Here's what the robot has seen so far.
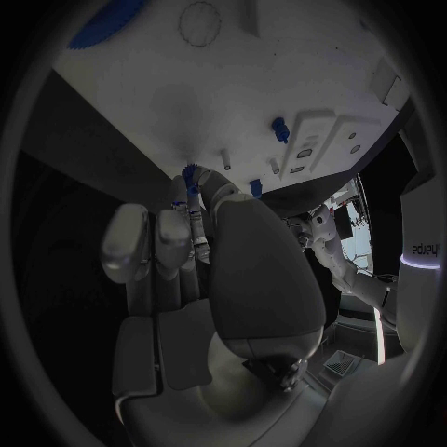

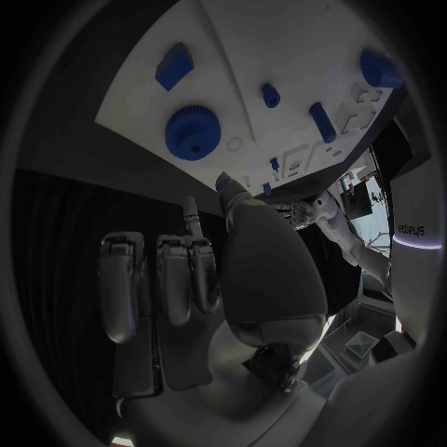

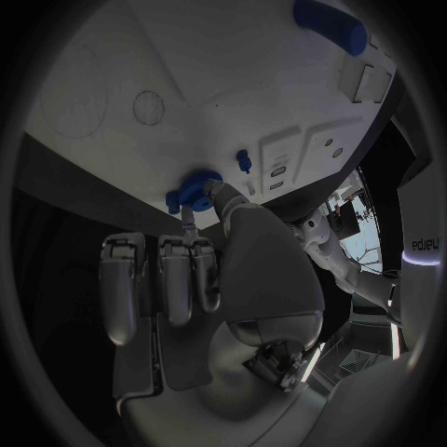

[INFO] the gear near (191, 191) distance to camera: 14.2 cm
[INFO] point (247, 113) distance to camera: 9.1 cm
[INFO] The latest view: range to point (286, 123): 10.5 cm
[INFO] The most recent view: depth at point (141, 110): 6.5 cm
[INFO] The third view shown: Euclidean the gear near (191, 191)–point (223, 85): 9.6 cm
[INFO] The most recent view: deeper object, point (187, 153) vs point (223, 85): point (187, 153)
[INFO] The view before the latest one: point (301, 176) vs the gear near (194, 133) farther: point (301, 176)
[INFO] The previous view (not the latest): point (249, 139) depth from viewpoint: 15.6 cm
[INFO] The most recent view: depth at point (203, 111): 8.2 cm
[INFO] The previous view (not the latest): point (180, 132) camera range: 10.4 cm
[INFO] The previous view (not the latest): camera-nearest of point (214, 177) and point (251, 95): point (251, 95)
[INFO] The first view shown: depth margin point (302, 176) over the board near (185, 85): 14.7 cm
